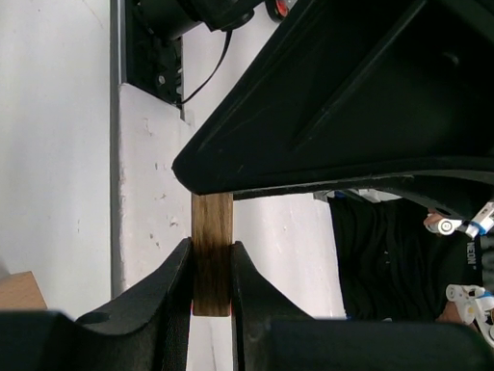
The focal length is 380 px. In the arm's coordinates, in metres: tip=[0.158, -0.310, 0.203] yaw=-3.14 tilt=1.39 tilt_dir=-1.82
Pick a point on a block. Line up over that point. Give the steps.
Block: at (17, 291)
Spot straight below the gripper: (211, 246)
Gap right in the image ≈ 0.002 m
Gap up in the image ≈ -0.004 m
Image right, in the arm's axes = (cos(yaw), sin(yaw)) = (cos(-3.14), sin(-3.14)) = (-1.000, -0.002)
Image up, in the arm's axes = (-sin(yaw), cos(yaw)) = (0.002, -1.000)
Move = gap right · image right + gap up · image up = 0.002 · (-1.000, -0.002) + (-0.004) · (0.002, -1.000) = (-0.002, 0.004) m
Target = tip + move = (0.158, -0.310) + (-0.002, 0.004) = (0.156, -0.306) m
Distance to move = √((-0.002)² + 0.004²) = 0.004 m
Lined up already (within 0.02 m)? 0.004 < 0.02, so yes
